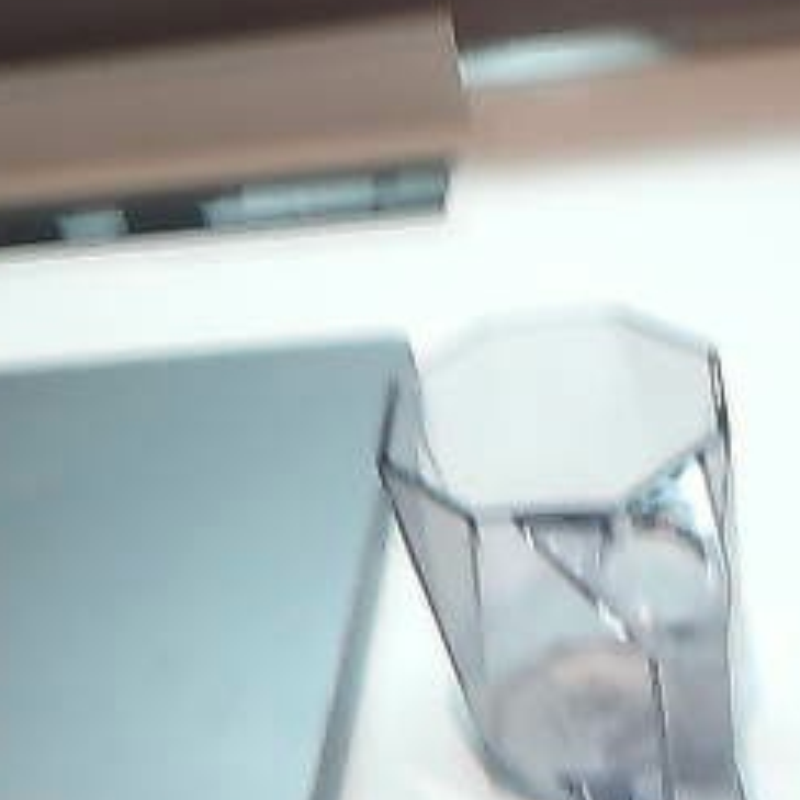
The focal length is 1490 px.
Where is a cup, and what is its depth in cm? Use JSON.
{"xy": [558, 449], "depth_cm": 37.9}
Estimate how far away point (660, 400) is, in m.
0.361
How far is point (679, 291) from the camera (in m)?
0.555
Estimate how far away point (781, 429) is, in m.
0.474
